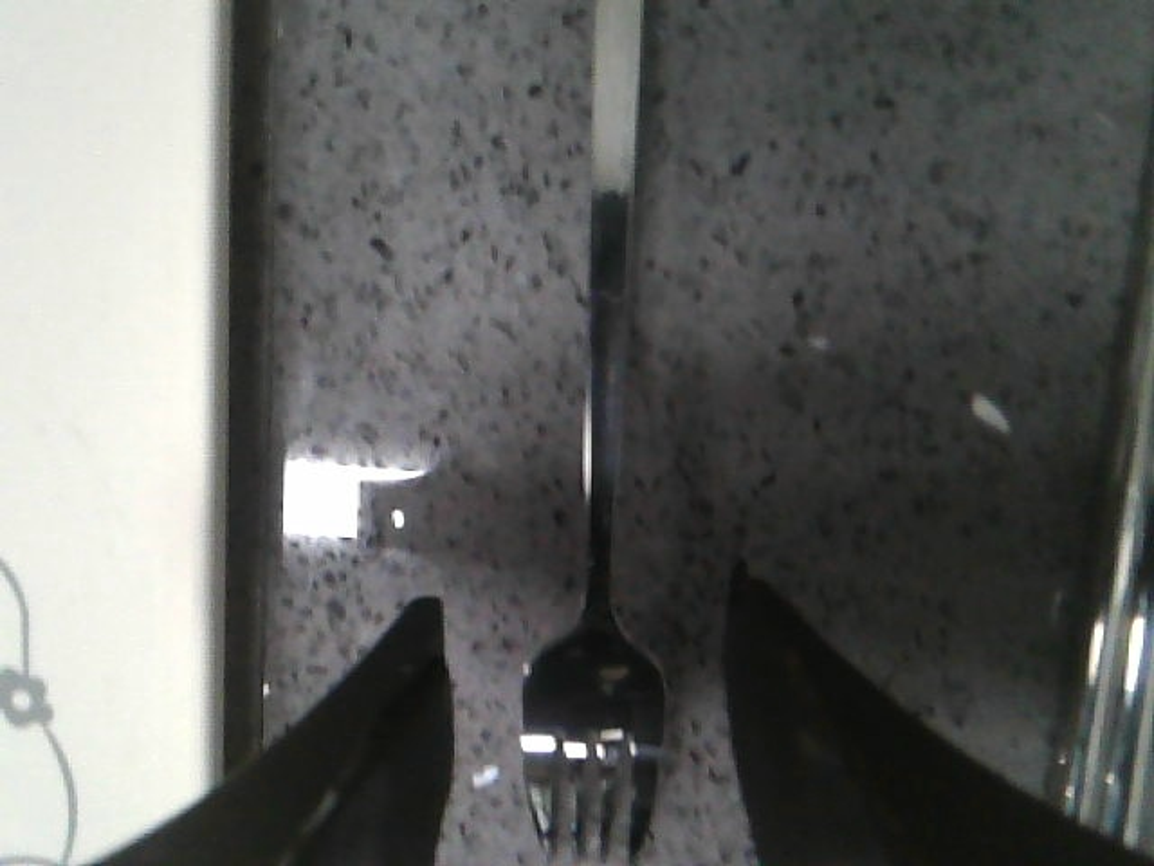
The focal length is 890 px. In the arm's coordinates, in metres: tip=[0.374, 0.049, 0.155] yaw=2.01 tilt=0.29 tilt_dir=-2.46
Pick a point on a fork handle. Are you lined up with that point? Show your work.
Fork handle: at (615, 230)
Going straight down, the gripper lands at: (606, 583)
Error right in the picture ~ 0.003 m
Error up in the picture ~ 0.060 m
Picture right, in the arm's axes = (cos(yaw), sin(yaw)) = (cos(2.01), sin(2.01)) = (-0.425, 0.905)
Picture up, in the arm's axes = (-sin(yaw), cos(yaw)) = (-0.905, -0.425)
Move = error right * picture right + error up * picture up = 0.003 * (-0.425, 0.905) + 0.060 * (-0.905, -0.425) = (-0.056, -0.023) m
Goal = tip + move = (0.374, 0.049) + (-0.056, -0.023) = (0.318, 0.026) m
Length of the move = sqrt((-0.056)**2 + (-0.023)**2) = 0.061 m
Lined up (within 0.02 m)? 0.061 >= 0.02, so no
